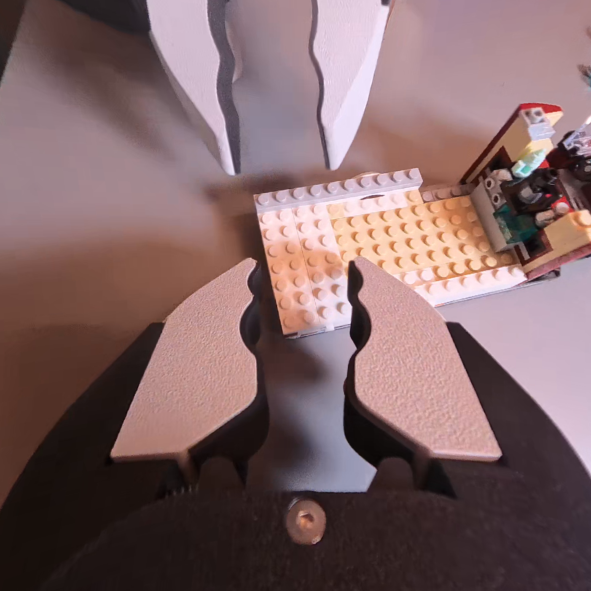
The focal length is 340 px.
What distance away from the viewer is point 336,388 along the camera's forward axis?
15.7 centimetres

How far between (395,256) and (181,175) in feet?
0.401

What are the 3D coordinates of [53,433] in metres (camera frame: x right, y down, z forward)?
(-0.046, 0.026, 0.068)

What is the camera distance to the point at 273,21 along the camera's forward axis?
0.219 metres

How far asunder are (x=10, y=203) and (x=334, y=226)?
16.7 cm

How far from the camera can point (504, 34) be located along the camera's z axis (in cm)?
22.1

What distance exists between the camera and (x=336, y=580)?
0.045 m

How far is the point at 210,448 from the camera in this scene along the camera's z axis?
6.7 centimetres

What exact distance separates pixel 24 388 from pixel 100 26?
0.220 m

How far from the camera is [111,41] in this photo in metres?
0.211

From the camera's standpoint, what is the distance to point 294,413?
0.153 metres

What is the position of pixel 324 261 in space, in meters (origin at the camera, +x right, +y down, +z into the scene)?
(0.013, -0.016, 0.149)

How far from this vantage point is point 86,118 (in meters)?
0.194

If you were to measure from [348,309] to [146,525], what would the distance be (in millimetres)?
105

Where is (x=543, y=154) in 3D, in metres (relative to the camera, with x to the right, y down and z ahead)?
(0.100, -0.057, 0.131)

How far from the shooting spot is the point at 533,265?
144 millimetres

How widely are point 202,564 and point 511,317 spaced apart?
0.566ft

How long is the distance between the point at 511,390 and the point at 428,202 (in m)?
0.114
